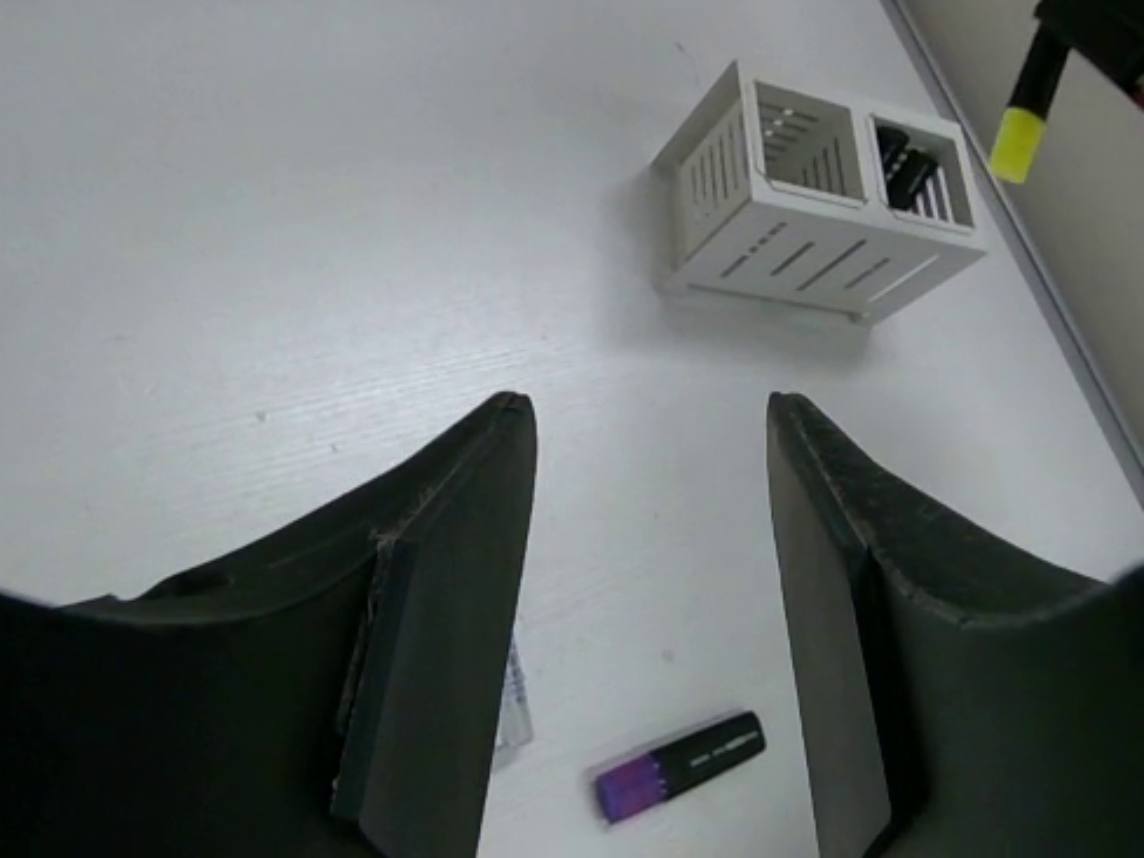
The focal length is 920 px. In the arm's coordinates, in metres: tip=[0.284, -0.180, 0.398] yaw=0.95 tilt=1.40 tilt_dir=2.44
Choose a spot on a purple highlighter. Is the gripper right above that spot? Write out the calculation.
Purple highlighter: pixel (695, 758)
Spot straight below the gripper: (326, 672)
Gap right in the image ≈ 0.200 m
Gap up in the image ≈ -0.036 m
Image right, in the arm's axes = (cos(yaw), sin(yaw)) = (cos(0.95), sin(0.95)) = (0.582, 0.813)
Image up, in the arm's axes = (-sin(yaw), cos(yaw)) = (-0.813, 0.582)
Move = gap right · image right + gap up · image up = 0.200 · (0.582, 0.813) + (-0.036) · (-0.813, 0.582) = (0.146, 0.142) m
Goal = tip + move = (0.284, -0.180) + (0.146, 0.142) = (0.430, -0.038) m
Length of the move = √(0.146² + 0.142²) = 0.204 m
Lined up (within 0.02 m)? 0.204 ≥ 0.02, so no
